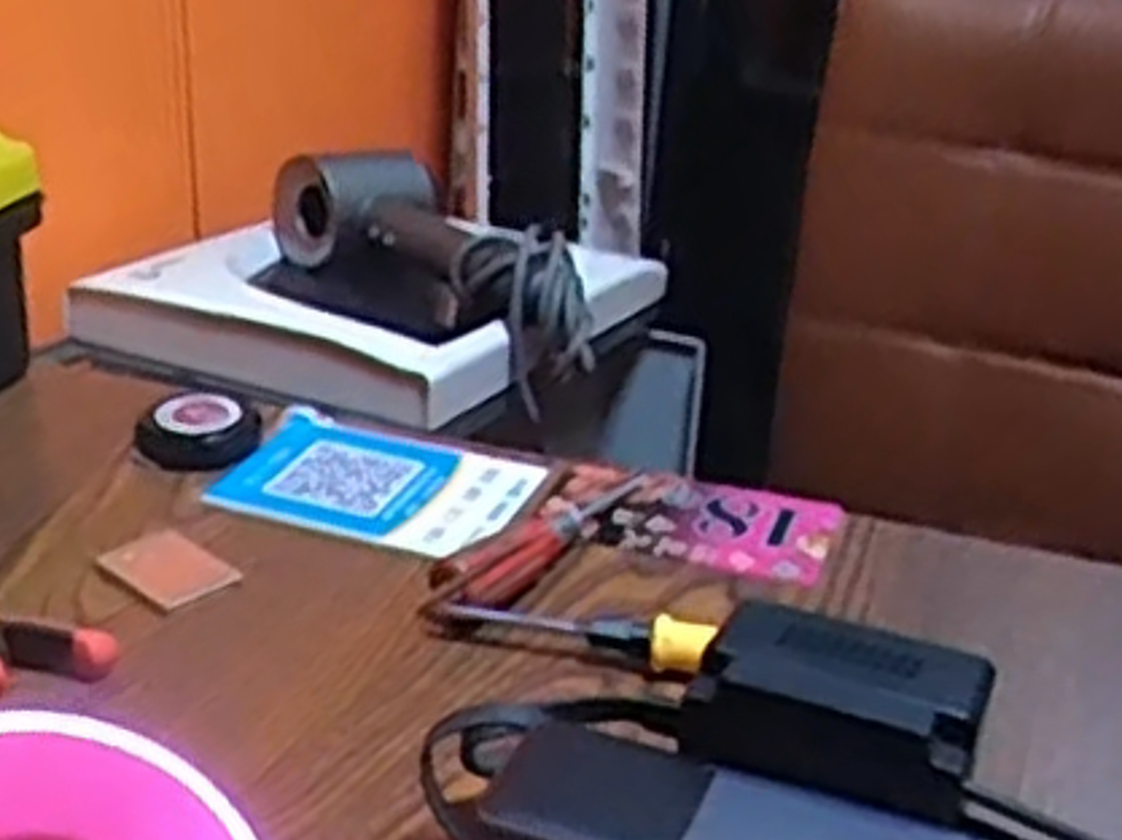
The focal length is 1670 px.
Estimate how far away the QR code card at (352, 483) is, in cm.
72.9
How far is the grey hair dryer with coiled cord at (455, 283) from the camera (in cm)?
110.2
